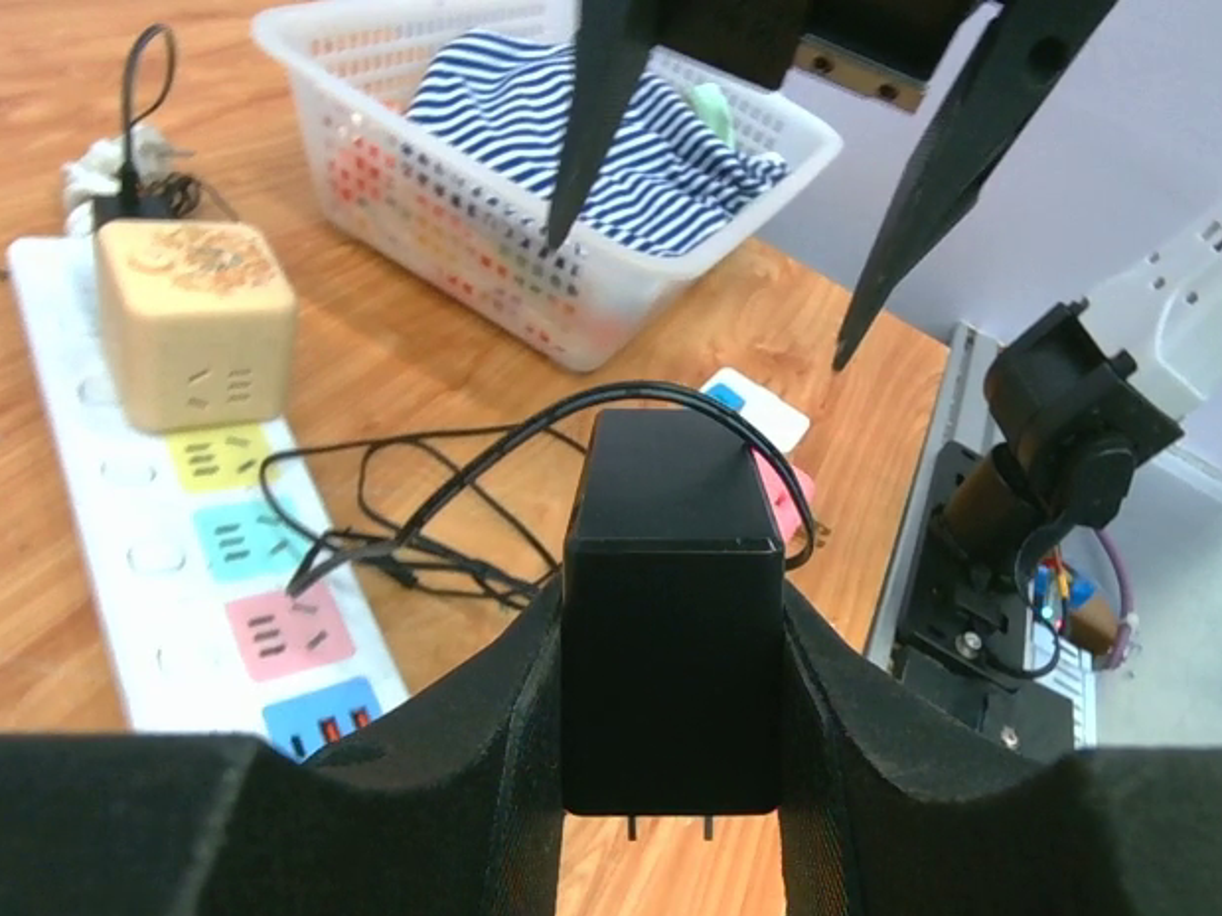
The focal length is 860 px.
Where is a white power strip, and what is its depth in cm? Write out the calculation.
Pixel: (239, 660)
Edge pixels: (81, 534), (292, 440)
Span in the image = sqrt((292 - 81)^2 + (534 - 440)^2) = 231 px
True span ≈ 8.0 cm
Distance = focal length * true span / span in the image = 860 * 8.0 / 231 = 29.8 cm
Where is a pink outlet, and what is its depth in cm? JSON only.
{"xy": [293, 636], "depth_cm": 28.5}
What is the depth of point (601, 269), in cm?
42.2
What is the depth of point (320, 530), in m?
0.319
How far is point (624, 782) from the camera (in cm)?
12.1
